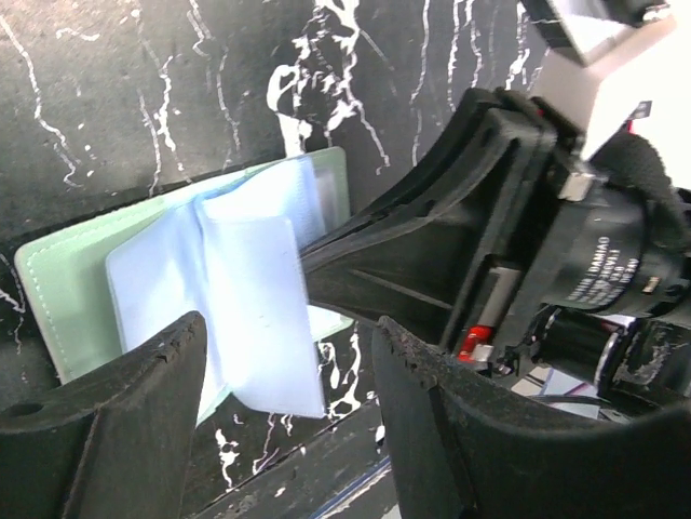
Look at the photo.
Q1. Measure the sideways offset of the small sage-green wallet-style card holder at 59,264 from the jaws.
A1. 84 mm left.

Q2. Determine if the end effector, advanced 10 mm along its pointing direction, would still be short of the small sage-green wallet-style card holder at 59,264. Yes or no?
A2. Yes.

